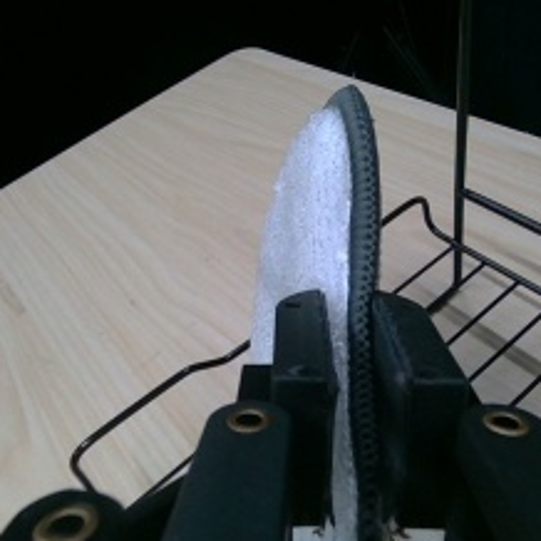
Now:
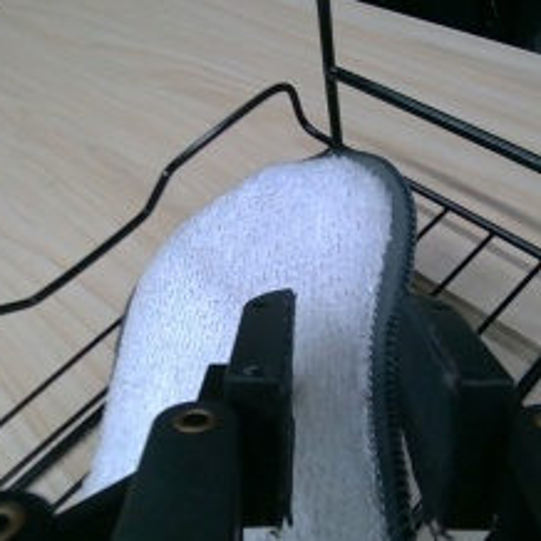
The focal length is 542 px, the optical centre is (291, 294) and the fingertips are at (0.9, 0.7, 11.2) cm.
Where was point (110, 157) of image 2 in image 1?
[253, 239]
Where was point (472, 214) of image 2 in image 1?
out of view
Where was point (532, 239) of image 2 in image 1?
out of view
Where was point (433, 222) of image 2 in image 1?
out of view
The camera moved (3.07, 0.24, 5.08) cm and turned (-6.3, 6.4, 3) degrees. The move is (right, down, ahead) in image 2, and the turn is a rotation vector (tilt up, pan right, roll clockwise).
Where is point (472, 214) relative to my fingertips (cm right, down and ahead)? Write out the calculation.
Same point in image 1: out of view, so can't triangulate
Estimated depth ≈ 17.2 cm
Right of the camera = (x − centre x) × depth ÷ focal length = (472 − 291) × 17.2 ÷ 542 = 5.7 cm
Down from the camera = (y − centre y) × depth ÷ focal length = (214 − 294) × 17.2 ÷ 542 = -2.5 cm
Offset = (right, down, depth) − fingertips = (5.7, -2.5, 17.2) − (0.9, 0.7, 11.2) = (4.8, -3.2, 6.0) cm
If I closed now, would that point be between the fingertips? no
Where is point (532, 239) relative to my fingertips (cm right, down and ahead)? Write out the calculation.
Same point in image 1: out of view, so can't triangulate
Estimated depth ≈ 20.6 cm
Right of the camera = (x − centre x) × depth ÷ focal length = (532 − 291) × 20.6 ÷ 542 = 9.2 cm
Down from the camera = (y − centre y) × depth ÷ focal length = (239 − 294) × 20.6 ÷ 542 = -2.1 cm
Offset = (right, down, depth) − fingertips = (9.2, -2.1, 20.6) − (0.9, 0.7, 11.2) = (8.3, -2.8, 9.4) cm
If I closed now, would that point be between the fingertips? no
